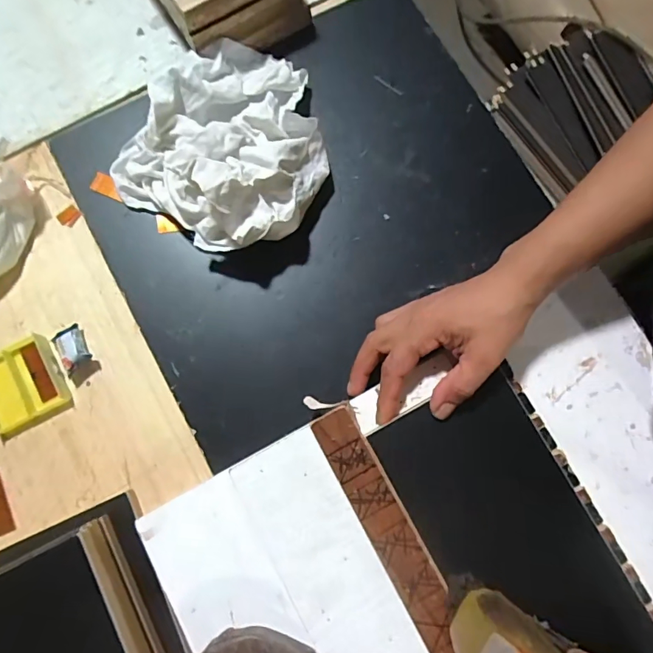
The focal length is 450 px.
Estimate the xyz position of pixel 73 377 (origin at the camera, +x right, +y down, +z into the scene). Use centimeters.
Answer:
(-21.3, 4.3, 37.7)

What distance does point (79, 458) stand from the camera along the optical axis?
0.372 meters

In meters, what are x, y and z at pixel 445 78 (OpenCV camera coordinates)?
(0.114, -0.238, 0.428)

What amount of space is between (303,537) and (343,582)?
0.138 feet

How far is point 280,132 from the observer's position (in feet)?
1.302

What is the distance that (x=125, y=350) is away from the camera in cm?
38.3

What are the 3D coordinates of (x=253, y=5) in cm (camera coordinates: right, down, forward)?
(-6.3, -27.9, 38.7)

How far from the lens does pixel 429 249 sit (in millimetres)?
405

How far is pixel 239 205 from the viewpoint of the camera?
1.149 feet

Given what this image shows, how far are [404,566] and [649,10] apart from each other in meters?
1.282

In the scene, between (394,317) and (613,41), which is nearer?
(394,317)

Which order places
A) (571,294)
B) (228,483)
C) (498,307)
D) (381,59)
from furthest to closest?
1. (381,59)
2. (571,294)
3. (228,483)
4. (498,307)

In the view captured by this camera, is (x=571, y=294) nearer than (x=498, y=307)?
No

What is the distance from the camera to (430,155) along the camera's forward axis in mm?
418

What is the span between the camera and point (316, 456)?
0.337 metres

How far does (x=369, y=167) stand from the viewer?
1.367 ft

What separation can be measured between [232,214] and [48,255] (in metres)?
0.181

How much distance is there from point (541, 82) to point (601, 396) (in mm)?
917

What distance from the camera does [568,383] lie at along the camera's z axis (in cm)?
36.7

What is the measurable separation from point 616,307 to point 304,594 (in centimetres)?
34.4

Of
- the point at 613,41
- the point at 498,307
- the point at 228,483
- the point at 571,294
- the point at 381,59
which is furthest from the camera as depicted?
the point at 613,41

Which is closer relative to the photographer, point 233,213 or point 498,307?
point 498,307

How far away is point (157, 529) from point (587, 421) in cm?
35.2
